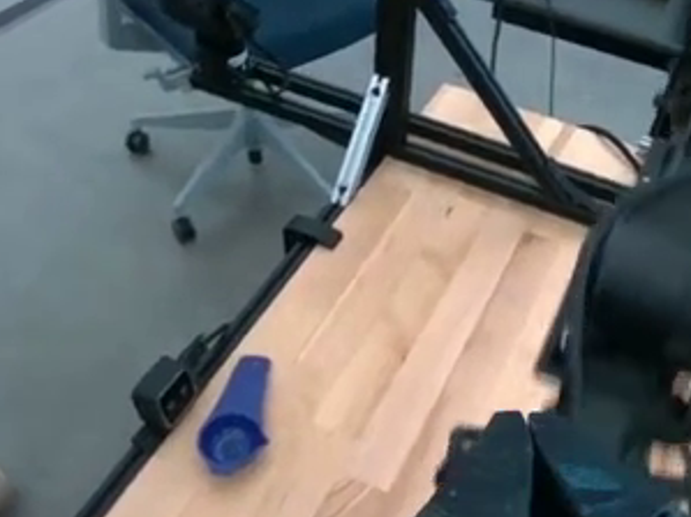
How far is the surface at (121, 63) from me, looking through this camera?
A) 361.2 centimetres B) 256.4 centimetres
B
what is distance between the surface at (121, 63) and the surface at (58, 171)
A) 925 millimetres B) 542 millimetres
B
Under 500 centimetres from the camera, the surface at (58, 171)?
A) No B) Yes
B
